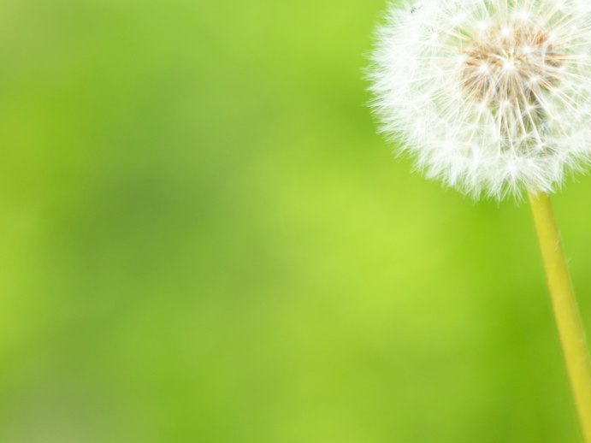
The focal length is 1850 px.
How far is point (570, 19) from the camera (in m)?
0.300
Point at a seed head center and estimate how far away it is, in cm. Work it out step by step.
Position in the image: (511, 66)
Endpoints: (462, 76), (563, 56)
Apparent span = √((563 - 462)² + (76 - 56)²) = 103 px
Actual span ≈ 1.6 cm
Depth = focal length · actual span / apparent span = 1850 · 1.6 / 103 = 28.7 cm
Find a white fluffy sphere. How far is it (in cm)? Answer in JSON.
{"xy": [511, 66], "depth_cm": 27.9}
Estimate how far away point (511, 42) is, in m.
0.284
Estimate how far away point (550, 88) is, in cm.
28.0
